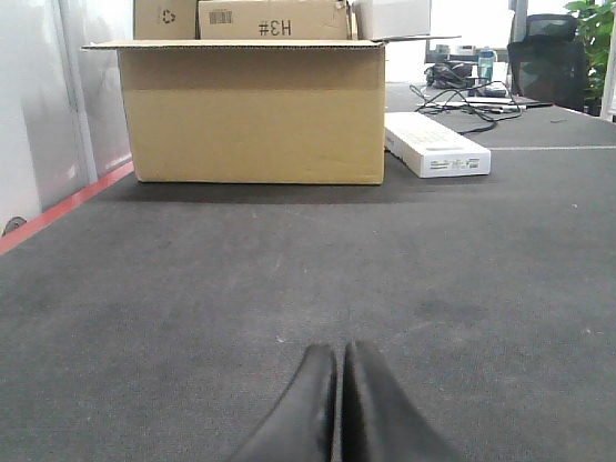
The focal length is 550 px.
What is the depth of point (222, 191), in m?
0.94
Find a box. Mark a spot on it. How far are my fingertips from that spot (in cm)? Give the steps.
Where the fingertips would meet: pixel (342, 379), depth ≈ 12.0 cm
Box: pixel (250, 111), depth ≈ 92.6 cm
Ahead = object depth - fingertip depth = 92.6 - 12.0 = 80.6 cm
Right of the fingertips ≈ -15.4 cm
Down from the fingertips ≈ -25.1 cm
Distance = √(ahead² + right² + down²) = √(80.6² + (-15.4)² + (-25.1)²) = 85.8 cm
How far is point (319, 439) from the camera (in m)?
0.08
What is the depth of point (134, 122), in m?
0.94
